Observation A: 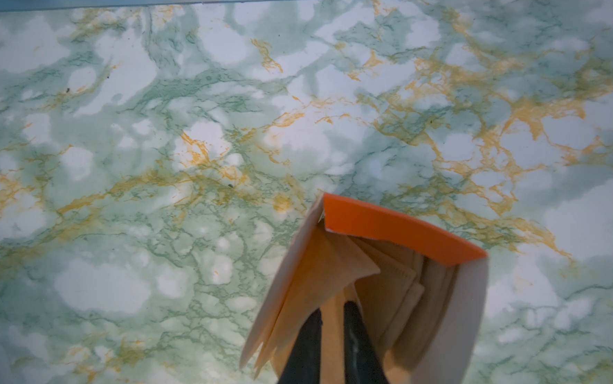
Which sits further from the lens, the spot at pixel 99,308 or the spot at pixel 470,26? The spot at pixel 99,308.
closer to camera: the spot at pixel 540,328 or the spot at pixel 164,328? The spot at pixel 540,328.
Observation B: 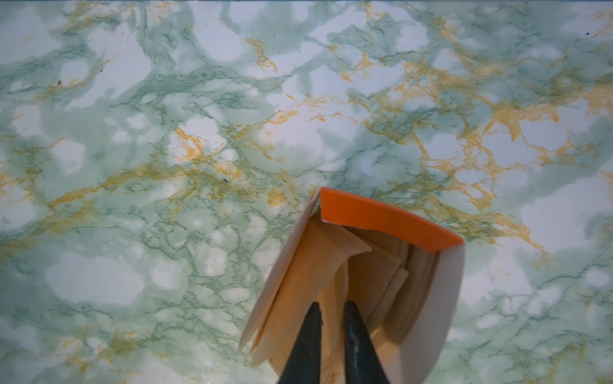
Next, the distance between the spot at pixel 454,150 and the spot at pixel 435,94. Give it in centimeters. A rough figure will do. About 5 centimetres.
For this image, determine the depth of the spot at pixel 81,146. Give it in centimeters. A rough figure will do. About 23 centimetres.
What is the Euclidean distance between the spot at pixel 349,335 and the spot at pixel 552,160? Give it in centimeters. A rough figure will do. About 22 centimetres.
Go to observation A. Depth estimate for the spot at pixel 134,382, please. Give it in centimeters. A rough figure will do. About 20 centimetres.
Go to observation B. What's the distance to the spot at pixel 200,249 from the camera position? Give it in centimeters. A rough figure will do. About 21 centimetres.
